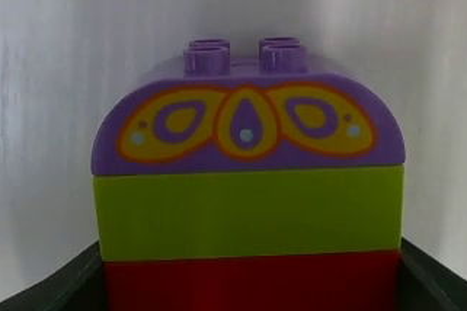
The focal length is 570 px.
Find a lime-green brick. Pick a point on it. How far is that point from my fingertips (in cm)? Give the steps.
Where the fingertips would meet: pixel (253, 253), depth ≈ 14.9 cm
Lime-green brick: pixel (332, 209), depth ≈ 11.4 cm
Forward = object depth - fingertip depth = 11.4 - 14.9 = -3.5 cm
Right of the fingertips ≈ 1.6 cm
Down from the fingertips ≈ -1.4 cm
Distance = √(forward² + right² + down²) = √((-3.5)² + 1.6² + (-1.4)²) = 4.1 cm
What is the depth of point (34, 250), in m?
0.152
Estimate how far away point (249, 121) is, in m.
0.111
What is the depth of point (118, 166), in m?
0.111
